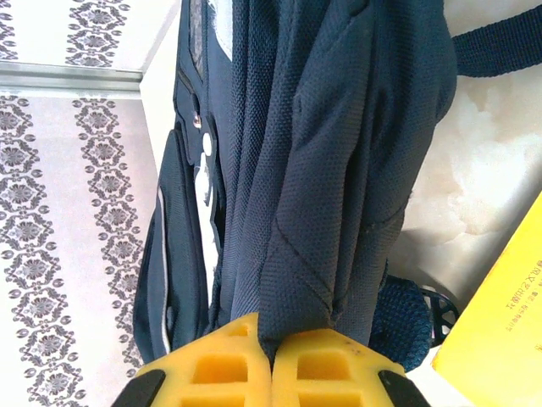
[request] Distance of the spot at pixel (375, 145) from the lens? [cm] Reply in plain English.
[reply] The distance from the camera to the spot at pixel (375, 145) is 8.6 cm.
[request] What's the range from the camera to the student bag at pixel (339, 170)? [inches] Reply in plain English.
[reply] In camera coordinates, the student bag at pixel (339, 170) has a depth of 3.0 in.
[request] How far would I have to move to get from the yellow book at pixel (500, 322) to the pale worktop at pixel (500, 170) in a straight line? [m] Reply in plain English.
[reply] The actual distance between the yellow book at pixel (500, 322) and the pale worktop at pixel (500, 170) is close to 0.073 m.
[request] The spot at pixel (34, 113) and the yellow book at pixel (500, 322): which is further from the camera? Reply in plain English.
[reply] Checking the spot at pixel (34, 113) against the yellow book at pixel (500, 322), the farther from the camera turns out to be the spot at pixel (34, 113).
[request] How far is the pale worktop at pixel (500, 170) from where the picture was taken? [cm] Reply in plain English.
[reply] Measured from the camera, the pale worktop at pixel (500, 170) is 16.2 cm away.
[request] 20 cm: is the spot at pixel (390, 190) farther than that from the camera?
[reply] no
